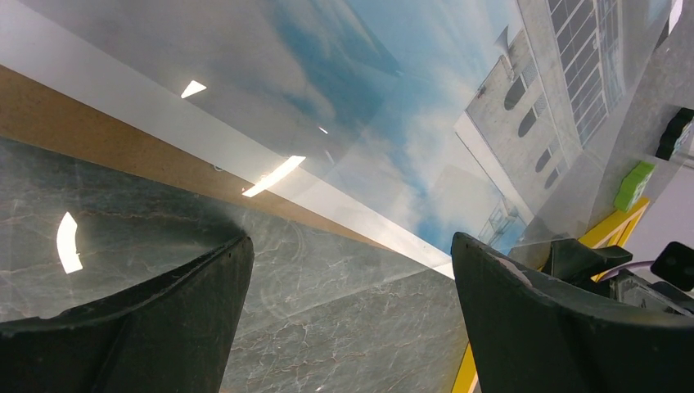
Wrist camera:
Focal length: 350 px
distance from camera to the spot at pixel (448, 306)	32.1 cm.
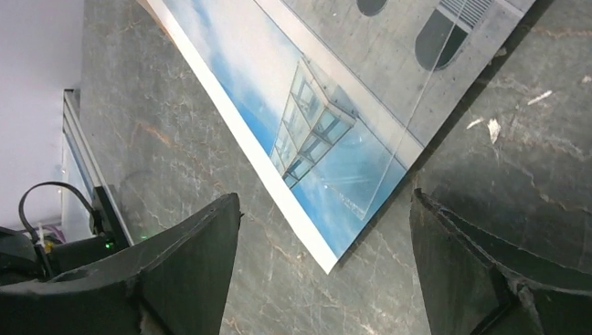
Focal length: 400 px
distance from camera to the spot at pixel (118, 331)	6.5 cm.
